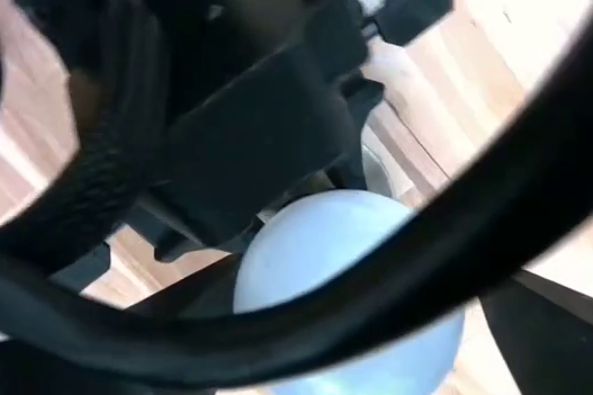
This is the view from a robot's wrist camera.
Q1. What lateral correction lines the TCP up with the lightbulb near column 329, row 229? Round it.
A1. It's 1 cm to the left.

